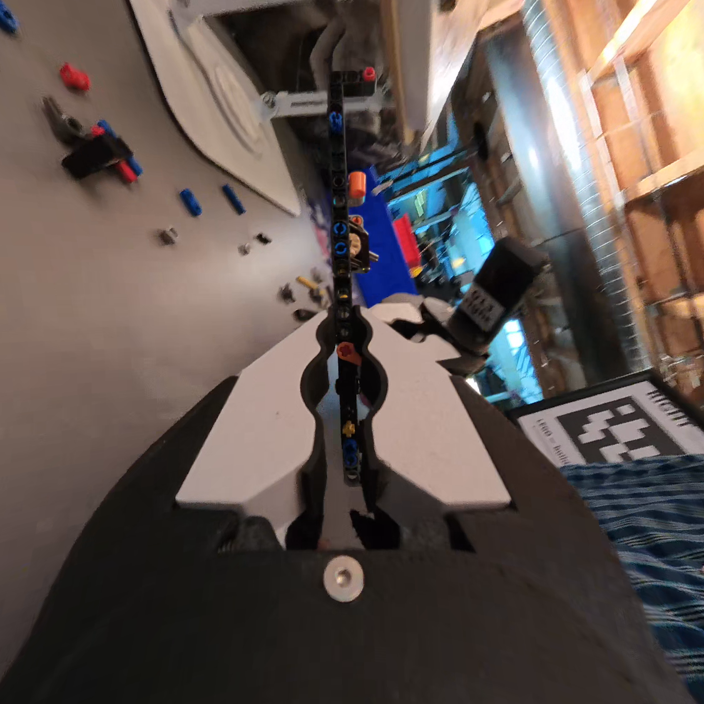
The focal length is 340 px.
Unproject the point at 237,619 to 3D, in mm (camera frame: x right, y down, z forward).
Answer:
(-15, 36, 46)

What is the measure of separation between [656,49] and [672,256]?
6.231ft

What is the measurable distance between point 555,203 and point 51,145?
4.84 m

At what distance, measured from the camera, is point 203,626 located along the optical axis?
0.04 meters

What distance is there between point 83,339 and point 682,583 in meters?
0.38

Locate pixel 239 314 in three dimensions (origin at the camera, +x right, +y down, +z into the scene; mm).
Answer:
(-74, -25, 219)

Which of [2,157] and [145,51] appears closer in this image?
[2,157]

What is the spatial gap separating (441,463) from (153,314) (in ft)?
0.46

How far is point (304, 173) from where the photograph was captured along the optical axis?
1.736 ft

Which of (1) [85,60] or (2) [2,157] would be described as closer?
(2) [2,157]

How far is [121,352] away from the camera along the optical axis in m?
0.13

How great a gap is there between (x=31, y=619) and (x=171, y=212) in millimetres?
177

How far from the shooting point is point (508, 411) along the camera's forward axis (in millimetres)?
790

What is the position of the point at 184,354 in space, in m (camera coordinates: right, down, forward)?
(-0.081, 0.001, 0.161)

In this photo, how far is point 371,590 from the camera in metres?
0.05

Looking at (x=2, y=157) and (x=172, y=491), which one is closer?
(x=172, y=491)

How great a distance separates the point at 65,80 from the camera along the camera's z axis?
0.14m

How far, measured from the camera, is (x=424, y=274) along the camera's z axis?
166.94 inches

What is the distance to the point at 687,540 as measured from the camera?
272 mm

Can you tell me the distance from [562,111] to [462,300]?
4.31m

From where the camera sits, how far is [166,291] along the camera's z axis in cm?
16.2

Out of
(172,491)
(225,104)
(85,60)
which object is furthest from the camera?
(225,104)

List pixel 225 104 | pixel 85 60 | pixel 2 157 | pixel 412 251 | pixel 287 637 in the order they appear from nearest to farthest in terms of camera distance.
pixel 287 637 < pixel 2 157 < pixel 85 60 < pixel 225 104 < pixel 412 251
